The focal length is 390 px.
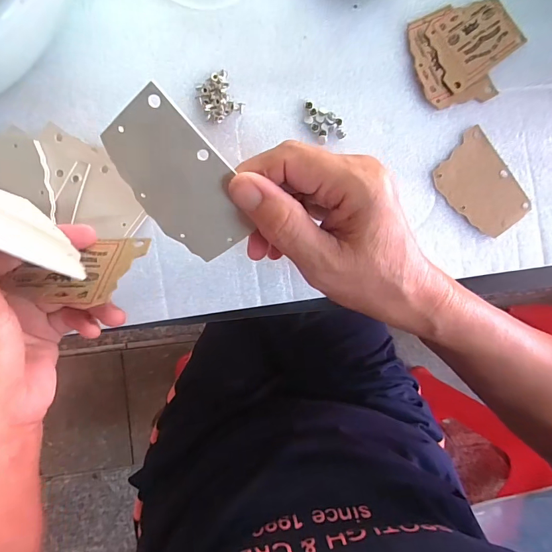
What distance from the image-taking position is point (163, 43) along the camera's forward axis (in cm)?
27.9

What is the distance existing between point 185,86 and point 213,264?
130mm

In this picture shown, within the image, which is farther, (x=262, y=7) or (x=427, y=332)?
(x=262, y=7)

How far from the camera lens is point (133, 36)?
275 mm

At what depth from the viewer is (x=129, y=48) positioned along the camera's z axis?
0.899ft

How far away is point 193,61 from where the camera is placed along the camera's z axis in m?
0.28

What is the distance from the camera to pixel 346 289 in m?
0.20

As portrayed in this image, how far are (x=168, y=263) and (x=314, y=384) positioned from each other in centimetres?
24.5

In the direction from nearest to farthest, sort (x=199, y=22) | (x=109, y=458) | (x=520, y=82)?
(x=199, y=22), (x=520, y=82), (x=109, y=458)

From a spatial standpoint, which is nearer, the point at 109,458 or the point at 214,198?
the point at 214,198

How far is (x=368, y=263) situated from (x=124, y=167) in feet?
0.43

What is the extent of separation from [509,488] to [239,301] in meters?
0.68

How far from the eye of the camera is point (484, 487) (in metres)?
1.10

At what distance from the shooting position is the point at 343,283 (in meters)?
0.20

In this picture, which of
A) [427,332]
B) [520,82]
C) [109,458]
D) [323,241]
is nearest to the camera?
[323,241]

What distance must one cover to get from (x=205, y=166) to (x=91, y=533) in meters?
1.11

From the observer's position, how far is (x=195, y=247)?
0.22 metres

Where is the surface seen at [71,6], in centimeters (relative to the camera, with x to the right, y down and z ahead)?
(-14.0, -18.4, 26.3)

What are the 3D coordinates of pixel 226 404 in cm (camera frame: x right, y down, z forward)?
(-5.6, 14.4, 42.6)

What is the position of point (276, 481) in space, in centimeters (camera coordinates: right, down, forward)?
(-0.1, 17.3, 32.2)

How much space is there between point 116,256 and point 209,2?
0.20 meters

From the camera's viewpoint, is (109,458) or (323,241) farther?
(109,458)

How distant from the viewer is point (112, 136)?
0.597 feet
